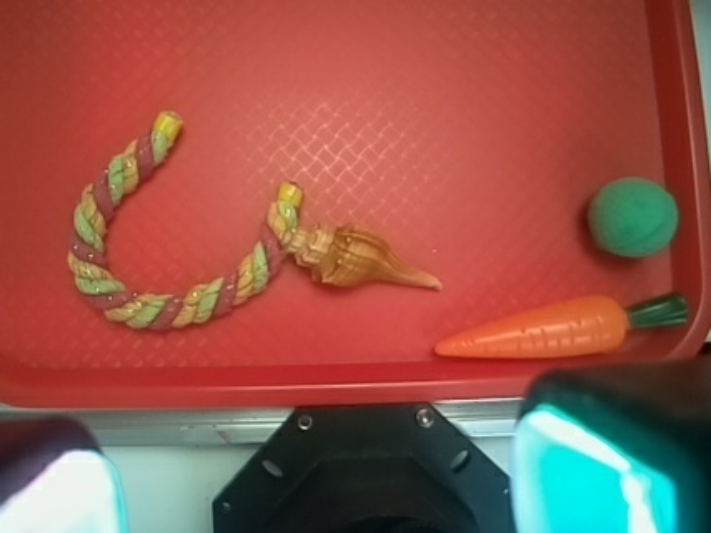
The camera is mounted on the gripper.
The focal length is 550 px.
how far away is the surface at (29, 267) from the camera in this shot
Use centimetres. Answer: About 29 centimetres
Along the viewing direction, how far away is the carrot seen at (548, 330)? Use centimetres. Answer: About 28 centimetres
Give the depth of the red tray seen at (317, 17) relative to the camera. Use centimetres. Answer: About 31 centimetres
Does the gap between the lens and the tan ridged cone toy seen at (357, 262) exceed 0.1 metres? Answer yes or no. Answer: Yes
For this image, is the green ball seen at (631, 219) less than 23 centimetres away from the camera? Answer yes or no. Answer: No
